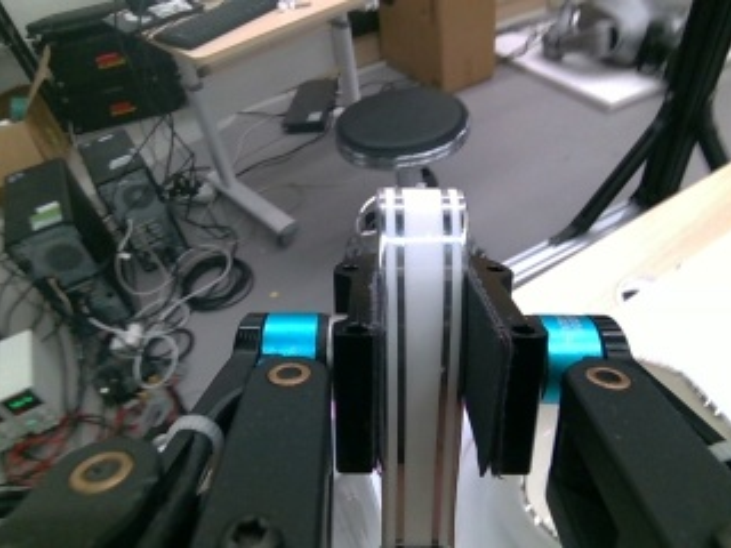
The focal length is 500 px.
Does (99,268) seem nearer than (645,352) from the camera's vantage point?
No

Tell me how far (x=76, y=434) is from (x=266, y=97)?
1.81 meters

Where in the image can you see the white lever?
[416, 377]

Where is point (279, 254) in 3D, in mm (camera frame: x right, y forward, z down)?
(-270, 1573, -61)

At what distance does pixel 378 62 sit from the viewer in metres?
2.62

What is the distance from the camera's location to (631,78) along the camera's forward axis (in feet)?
6.70

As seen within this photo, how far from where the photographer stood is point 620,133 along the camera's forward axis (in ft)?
5.99

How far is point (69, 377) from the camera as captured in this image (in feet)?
4.25

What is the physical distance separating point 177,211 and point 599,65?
1890 mm

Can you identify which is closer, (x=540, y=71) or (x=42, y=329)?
(x=42, y=329)

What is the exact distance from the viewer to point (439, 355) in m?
0.09

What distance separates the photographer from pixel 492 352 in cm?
7.9

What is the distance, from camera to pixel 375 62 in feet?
8.60

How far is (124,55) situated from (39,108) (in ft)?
1.43

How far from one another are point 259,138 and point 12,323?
45.40 inches

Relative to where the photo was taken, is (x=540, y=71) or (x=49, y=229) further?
(x=540, y=71)

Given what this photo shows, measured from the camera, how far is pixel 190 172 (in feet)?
6.22

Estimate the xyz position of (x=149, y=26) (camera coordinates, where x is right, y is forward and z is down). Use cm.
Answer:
(-53.1, 121.8, -61.0)
